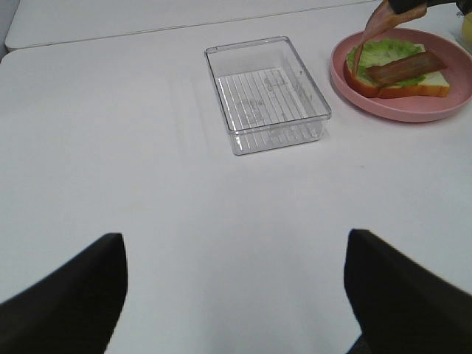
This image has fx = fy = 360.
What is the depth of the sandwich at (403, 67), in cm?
51.2
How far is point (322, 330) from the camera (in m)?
0.332
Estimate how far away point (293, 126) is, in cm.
45.6
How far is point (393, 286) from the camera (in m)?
0.090
